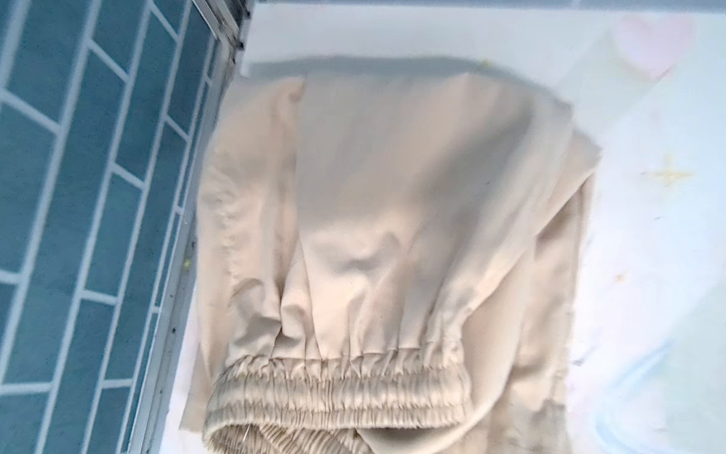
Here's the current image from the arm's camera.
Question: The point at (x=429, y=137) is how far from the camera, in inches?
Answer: The point at (x=429, y=137) sits about 11.0 in away.

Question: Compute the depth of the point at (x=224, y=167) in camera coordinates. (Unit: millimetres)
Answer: That's 296 mm.

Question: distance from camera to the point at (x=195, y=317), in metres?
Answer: Close to 0.307 m.

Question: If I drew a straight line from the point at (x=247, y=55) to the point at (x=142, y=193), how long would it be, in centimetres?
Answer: ~14.1 cm

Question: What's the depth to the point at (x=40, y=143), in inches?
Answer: The camera is 10.4 in from the point at (x=40, y=143).

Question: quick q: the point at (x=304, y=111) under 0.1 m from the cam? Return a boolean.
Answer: false

